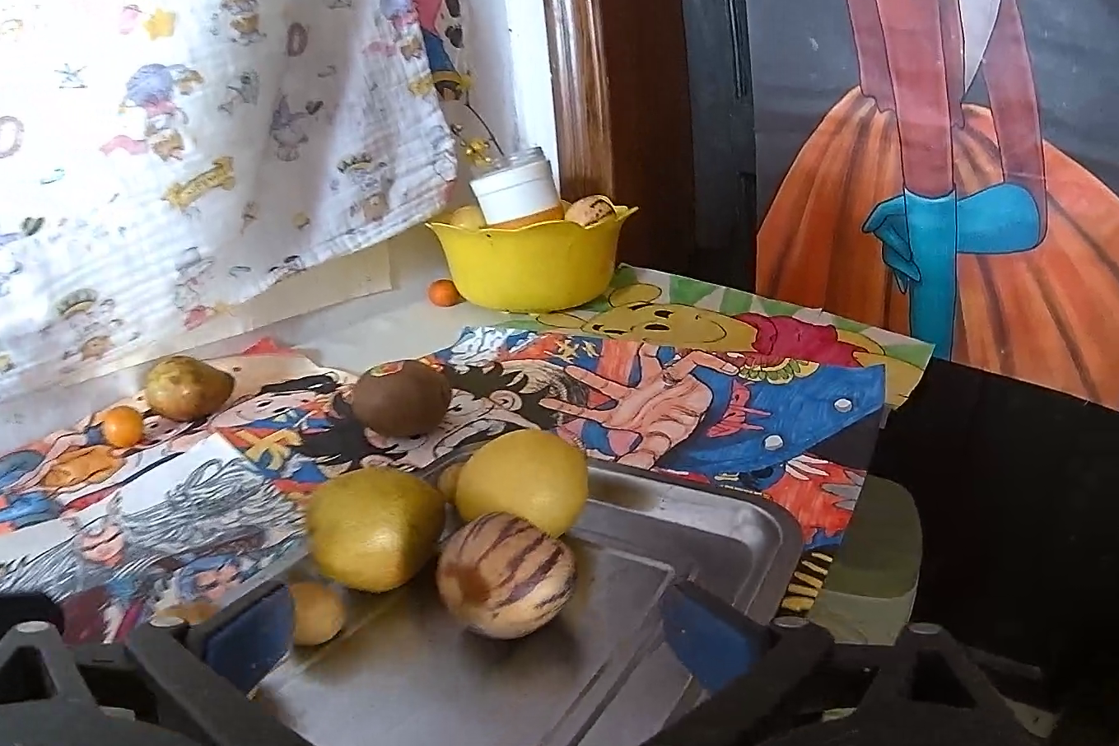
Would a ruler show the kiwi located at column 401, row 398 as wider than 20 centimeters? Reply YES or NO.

NO

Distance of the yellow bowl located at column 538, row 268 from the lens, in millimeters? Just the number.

570

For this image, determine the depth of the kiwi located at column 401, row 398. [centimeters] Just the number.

38.6

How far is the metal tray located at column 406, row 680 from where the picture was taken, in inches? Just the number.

8.9

